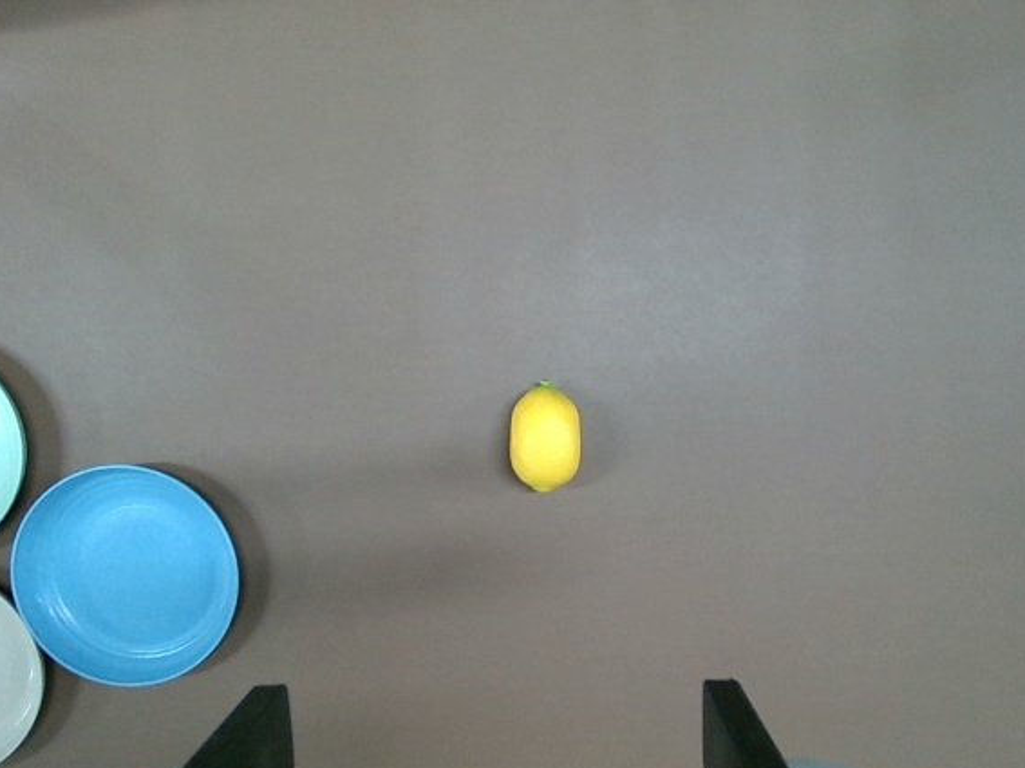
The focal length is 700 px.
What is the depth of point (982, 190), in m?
0.59
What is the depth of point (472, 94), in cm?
58.0
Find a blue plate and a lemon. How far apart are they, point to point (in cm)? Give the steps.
Blue plate: at (125, 568), depth ≈ 61.7 cm
Lemon: at (546, 420), depth ≈ 54.6 cm
Offset in the image plane ≈ 39.6 cm
Depth offset = 61.7 − 54.6 = 7.1 cm
Total distance = √(offset in the image plane² + depth offset²) = √(39.6² + 7.1²) = 40.2 cm
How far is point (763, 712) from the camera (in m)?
0.64
